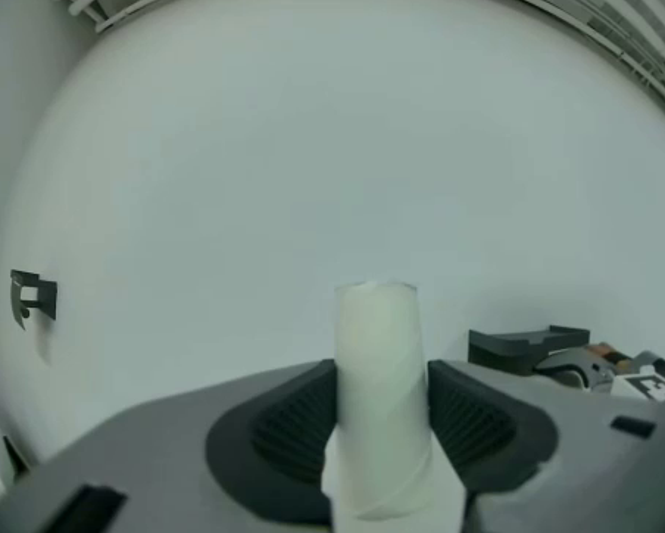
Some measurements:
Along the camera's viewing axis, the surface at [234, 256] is 344 mm out.
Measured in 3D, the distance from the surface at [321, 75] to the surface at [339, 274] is 410 mm.
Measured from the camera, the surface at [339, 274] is 318 mm away.
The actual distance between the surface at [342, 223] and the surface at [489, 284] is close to 247 mm.
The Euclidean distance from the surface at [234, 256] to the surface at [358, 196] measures 211 mm.
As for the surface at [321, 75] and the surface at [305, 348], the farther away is the surface at [321, 75].
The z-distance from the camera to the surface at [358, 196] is 328 mm.
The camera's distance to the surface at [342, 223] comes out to 326 mm.
